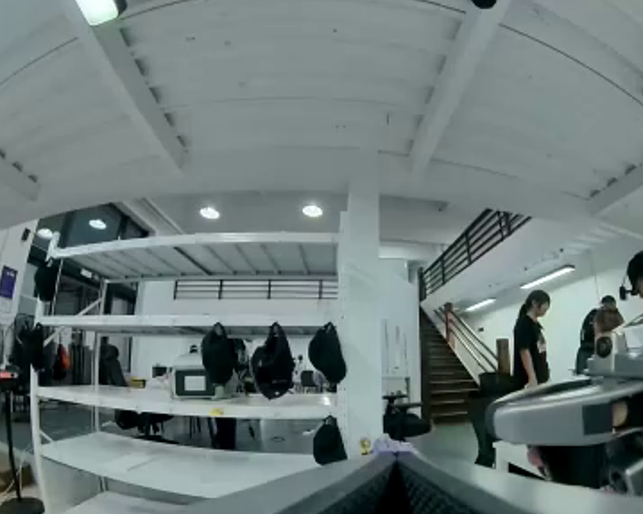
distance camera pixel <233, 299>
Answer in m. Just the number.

6.52

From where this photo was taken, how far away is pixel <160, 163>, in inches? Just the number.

89

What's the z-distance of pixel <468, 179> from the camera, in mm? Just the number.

2151

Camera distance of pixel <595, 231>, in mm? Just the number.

2474

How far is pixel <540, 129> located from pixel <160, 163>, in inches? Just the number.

118

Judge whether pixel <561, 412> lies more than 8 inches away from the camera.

No

